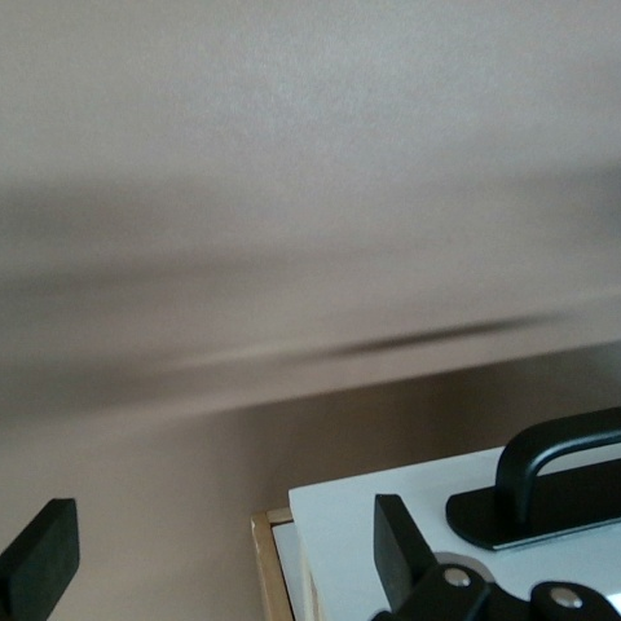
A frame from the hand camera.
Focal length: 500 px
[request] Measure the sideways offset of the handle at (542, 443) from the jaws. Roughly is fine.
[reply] right 5 inches
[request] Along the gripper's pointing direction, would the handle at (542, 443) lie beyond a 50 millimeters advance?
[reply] no
